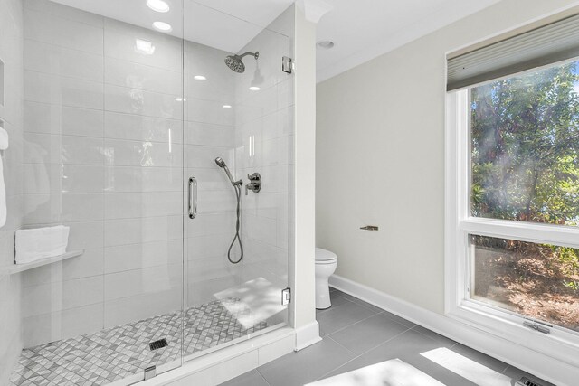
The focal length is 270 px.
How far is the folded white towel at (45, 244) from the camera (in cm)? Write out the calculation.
Edge pixels: (14, 247), (68, 241)
Physical size ≈ 30.9 cm
Size in pixels = √((68 − 14)² + (247 − 241)²) = 54 px
Distance = focal length × physical size / size in pixels = 270 × 30.9 / 54 = 154.5 cm
